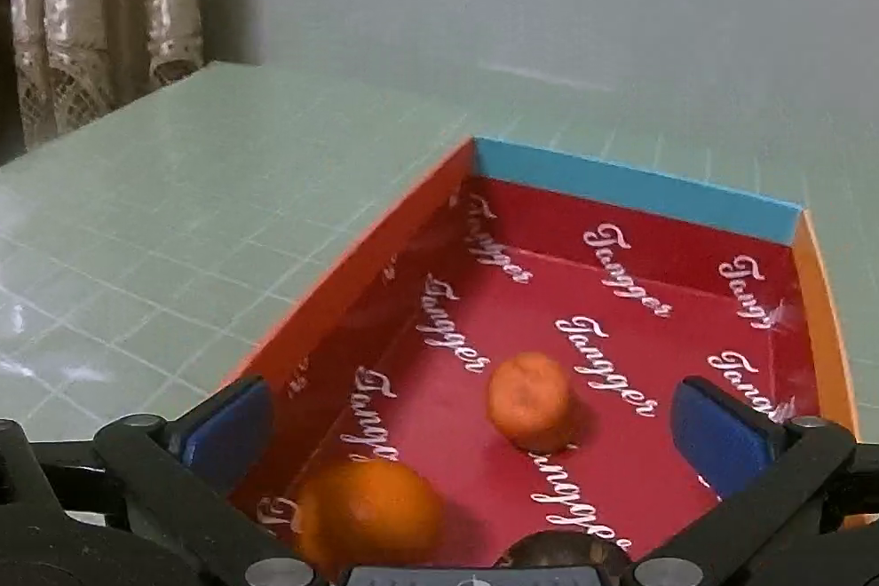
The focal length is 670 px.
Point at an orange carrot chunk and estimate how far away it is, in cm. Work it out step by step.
Location: (529, 401)
Edges: (531, 352), (531, 454)
Size in pixels = 454 - 352 = 102 px
Real size: about 3.5 cm
Depth = focal length * real size / size in pixels = 670 * 3.5 / 102 = 23.0 cm
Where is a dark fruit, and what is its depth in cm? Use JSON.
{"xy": [560, 550], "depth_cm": 15.1}
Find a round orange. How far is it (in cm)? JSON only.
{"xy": [369, 512], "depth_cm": 15.6}
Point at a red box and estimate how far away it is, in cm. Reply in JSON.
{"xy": [822, 321], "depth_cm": 21.1}
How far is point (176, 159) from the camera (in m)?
0.405
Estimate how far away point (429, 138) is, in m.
0.458
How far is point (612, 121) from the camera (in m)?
0.528
